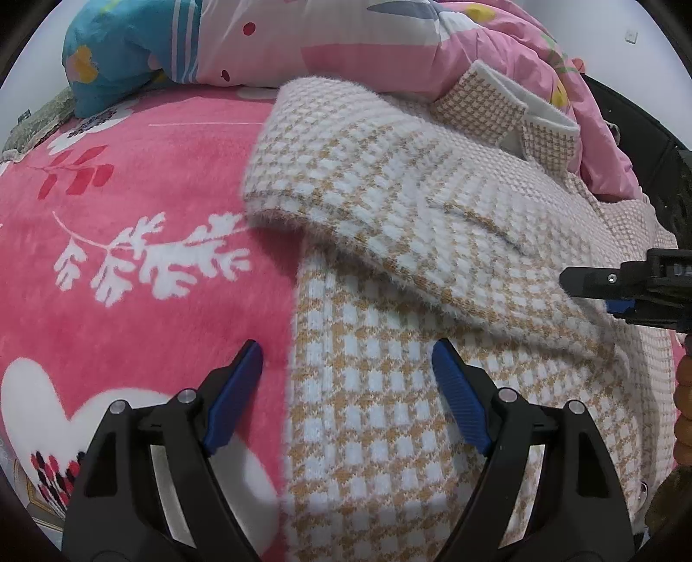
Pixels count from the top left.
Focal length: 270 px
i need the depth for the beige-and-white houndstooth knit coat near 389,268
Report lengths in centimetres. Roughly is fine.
11

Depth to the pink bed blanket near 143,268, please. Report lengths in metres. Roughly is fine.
0.12

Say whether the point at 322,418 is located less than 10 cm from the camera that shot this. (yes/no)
yes

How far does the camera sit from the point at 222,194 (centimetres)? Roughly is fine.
16

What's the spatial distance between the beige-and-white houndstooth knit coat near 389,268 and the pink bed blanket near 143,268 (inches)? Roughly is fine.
5

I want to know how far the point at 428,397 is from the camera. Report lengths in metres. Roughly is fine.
0.10

